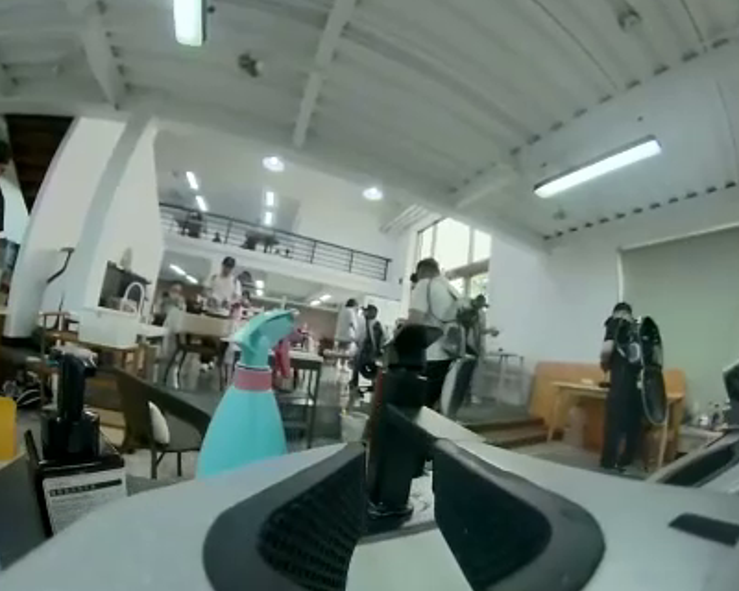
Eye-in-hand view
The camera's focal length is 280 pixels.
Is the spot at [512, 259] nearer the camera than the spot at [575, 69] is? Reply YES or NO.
NO
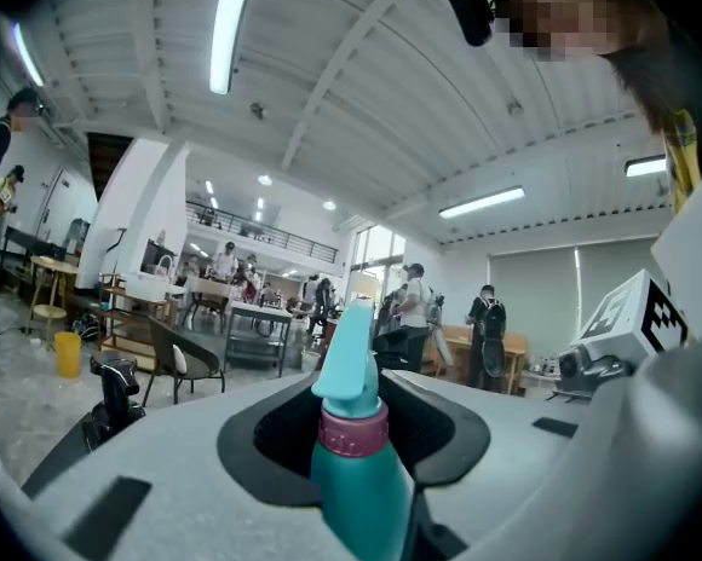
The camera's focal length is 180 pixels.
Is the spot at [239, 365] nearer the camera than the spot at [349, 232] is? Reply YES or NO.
YES
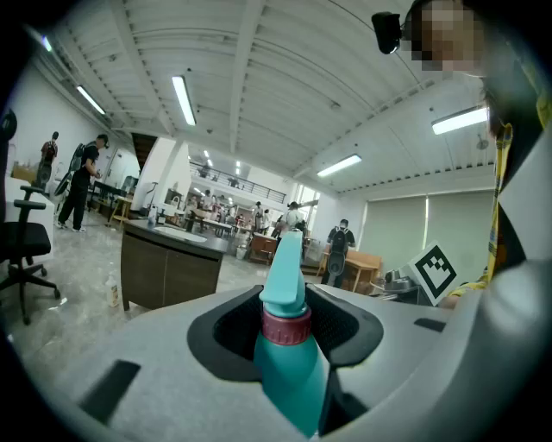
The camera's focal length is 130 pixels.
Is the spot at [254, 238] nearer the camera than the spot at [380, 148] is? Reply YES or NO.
NO
